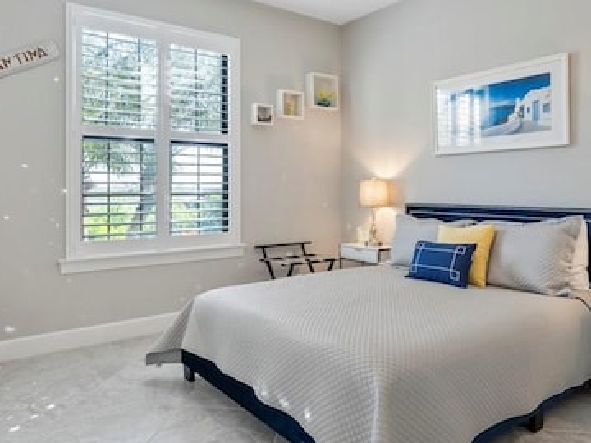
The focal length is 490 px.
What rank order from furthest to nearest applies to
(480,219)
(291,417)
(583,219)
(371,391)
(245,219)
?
(245,219) → (480,219) → (583,219) → (291,417) → (371,391)

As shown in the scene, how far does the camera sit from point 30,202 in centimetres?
325

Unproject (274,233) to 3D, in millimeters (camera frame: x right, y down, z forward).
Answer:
(-187, 99, 4481)

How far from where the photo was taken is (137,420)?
2.49m

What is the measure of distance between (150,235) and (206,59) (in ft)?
4.89

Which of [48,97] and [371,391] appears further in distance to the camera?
[48,97]

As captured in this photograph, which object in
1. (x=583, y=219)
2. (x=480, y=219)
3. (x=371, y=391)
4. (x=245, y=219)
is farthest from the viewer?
(x=245, y=219)

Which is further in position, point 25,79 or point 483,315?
point 25,79

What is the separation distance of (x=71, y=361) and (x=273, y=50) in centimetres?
295

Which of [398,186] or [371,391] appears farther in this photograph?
[398,186]

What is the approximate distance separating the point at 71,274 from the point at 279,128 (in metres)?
2.10

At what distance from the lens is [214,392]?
111 inches

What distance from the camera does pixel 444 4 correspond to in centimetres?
384

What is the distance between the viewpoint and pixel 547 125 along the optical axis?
3.26 m

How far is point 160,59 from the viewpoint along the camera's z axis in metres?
3.70

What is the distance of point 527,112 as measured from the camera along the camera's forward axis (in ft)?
11.0

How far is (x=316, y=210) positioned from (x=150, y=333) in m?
1.87

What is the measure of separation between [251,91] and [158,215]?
136cm

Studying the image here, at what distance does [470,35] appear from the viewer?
3673 mm

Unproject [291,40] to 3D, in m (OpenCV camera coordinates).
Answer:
(-0.04, -1.69, 4.46)

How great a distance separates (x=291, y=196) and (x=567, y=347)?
2620 millimetres

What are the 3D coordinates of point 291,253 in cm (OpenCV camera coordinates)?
(-4, 28, 460)

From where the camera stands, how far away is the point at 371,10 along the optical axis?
4.43 meters
